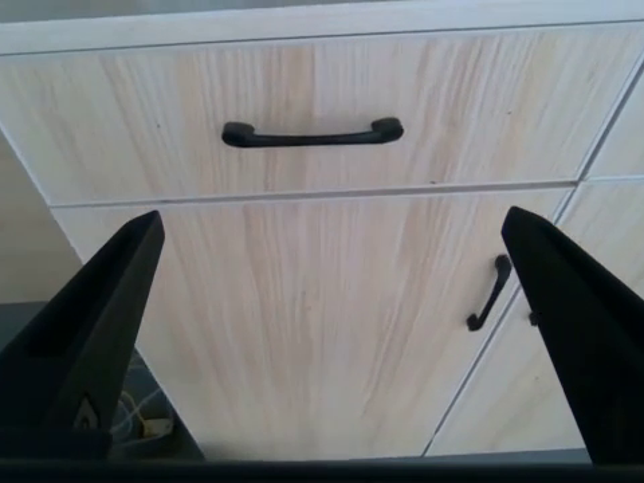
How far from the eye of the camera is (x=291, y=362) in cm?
65.6

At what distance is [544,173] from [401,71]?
6.89 inches

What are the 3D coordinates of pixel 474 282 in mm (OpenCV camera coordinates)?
(179, 49, 529)

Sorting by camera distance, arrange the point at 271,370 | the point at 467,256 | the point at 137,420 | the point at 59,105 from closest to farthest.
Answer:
1. the point at 59,105
2. the point at 467,256
3. the point at 271,370
4. the point at 137,420

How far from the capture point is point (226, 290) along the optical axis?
0.516m

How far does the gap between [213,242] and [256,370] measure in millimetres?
292

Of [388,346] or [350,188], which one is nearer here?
[350,188]

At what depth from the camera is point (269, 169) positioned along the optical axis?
390mm

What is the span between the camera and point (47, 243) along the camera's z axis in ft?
3.676

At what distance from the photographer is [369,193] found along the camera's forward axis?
0.420 m

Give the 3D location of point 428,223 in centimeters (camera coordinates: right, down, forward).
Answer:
(10.7, -1.8, 45.4)

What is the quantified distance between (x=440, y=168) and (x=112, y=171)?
0.291 m

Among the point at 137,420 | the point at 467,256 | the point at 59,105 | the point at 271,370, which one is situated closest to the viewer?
the point at 59,105

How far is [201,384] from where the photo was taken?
2.273ft

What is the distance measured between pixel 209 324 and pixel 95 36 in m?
0.366

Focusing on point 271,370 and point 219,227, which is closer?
point 219,227

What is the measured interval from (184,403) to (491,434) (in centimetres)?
62.7

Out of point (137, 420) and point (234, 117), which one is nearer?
point (234, 117)

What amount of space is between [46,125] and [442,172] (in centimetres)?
33.6

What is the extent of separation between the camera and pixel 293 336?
1.966ft

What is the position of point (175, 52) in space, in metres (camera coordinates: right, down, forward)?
(-0.105, -0.134, 0.308)

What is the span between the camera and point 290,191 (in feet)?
1.347

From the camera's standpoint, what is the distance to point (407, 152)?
38.5cm
